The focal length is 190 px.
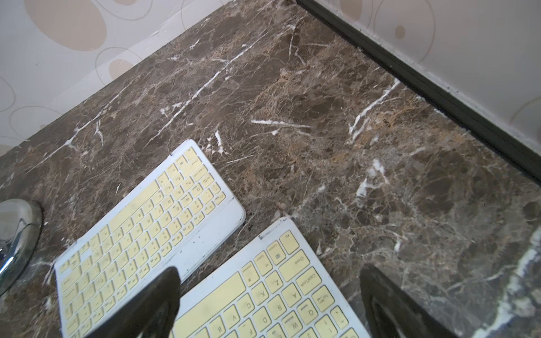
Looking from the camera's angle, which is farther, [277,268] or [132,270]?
[132,270]

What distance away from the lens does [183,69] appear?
0.360 meters

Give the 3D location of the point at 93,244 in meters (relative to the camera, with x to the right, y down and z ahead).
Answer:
(-0.239, 0.097, 0.255)

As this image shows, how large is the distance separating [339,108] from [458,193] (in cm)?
14.1

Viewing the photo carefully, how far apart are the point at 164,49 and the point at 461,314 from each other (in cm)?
57.1

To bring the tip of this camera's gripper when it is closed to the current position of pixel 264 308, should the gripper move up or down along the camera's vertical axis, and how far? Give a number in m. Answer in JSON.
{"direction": "down", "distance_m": 0.072}

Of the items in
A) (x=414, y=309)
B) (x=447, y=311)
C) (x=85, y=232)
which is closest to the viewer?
(x=414, y=309)

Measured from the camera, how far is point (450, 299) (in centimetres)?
15.0

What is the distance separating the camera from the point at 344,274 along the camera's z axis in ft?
0.570

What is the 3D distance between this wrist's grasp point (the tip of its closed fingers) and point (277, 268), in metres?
0.101

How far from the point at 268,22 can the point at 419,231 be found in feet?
1.234

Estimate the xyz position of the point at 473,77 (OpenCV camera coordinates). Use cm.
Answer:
(24.9, -10.3, 23.0)

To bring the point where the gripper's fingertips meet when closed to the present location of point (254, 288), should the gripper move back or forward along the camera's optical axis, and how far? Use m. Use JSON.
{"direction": "forward", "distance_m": 0.090}

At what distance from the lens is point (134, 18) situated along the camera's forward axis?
0.391 metres

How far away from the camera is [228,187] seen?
0.234 meters

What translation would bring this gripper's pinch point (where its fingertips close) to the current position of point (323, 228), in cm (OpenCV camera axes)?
(5.5, 0.7, 9.7)

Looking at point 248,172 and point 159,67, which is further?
point 159,67

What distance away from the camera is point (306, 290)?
0.569ft

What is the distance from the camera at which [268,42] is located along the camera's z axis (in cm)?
32.4

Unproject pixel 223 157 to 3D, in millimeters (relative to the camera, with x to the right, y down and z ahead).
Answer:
(-63, -13, 259)

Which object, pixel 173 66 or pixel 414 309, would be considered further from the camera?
pixel 173 66

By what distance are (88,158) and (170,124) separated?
0.166 meters

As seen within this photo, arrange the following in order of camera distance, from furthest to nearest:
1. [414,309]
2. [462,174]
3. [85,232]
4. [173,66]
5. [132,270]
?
[173,66], [85,232], [132,270], [462,174], [414,309]

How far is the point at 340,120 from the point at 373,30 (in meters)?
0.211

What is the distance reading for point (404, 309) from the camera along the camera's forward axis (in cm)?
6.7

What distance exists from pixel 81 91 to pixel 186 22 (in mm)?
281

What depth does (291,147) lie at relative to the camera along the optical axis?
0.237m
